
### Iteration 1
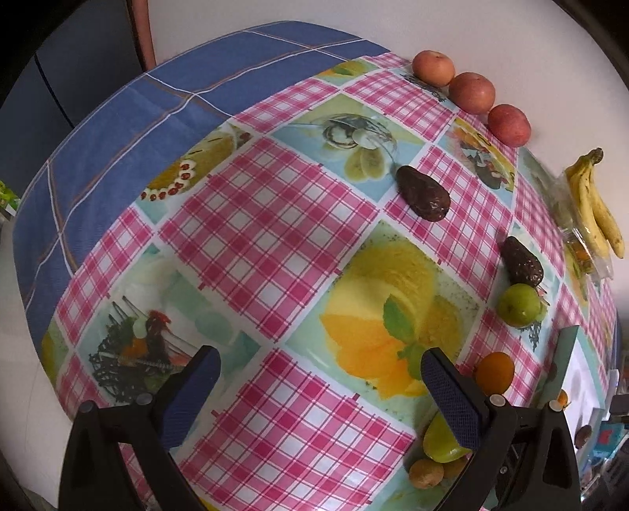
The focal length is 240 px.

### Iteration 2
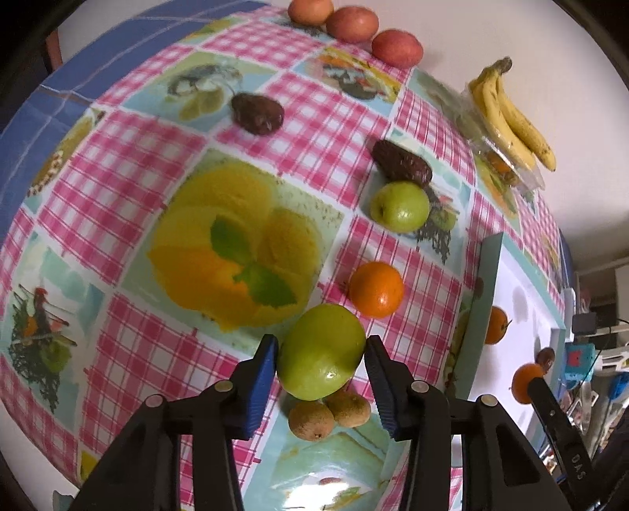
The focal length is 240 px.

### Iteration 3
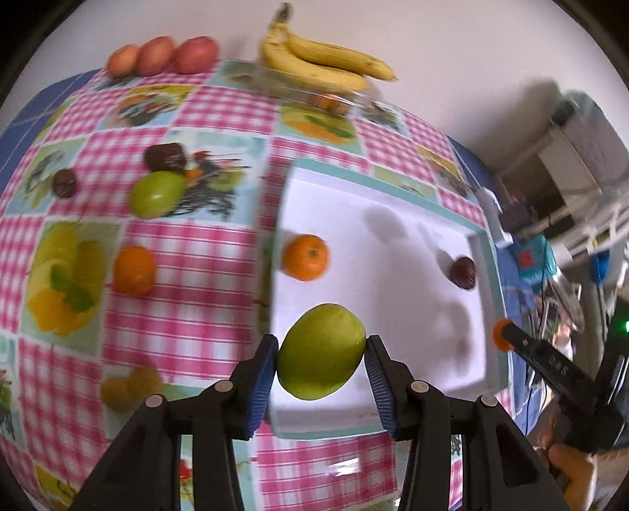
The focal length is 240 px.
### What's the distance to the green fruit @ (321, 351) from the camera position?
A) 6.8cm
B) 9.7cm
B

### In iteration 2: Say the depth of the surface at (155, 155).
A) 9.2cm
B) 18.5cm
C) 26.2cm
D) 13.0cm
D

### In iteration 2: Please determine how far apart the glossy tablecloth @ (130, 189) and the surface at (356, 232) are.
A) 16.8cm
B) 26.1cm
A

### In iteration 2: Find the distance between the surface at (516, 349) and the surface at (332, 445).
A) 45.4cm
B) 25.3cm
B

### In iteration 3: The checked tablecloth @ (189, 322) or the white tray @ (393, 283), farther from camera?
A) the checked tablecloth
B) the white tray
B

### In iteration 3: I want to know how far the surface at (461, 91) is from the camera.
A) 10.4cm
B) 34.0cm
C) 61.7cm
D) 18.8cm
B

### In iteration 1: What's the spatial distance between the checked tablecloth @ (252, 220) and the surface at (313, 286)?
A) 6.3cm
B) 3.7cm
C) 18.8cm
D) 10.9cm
A

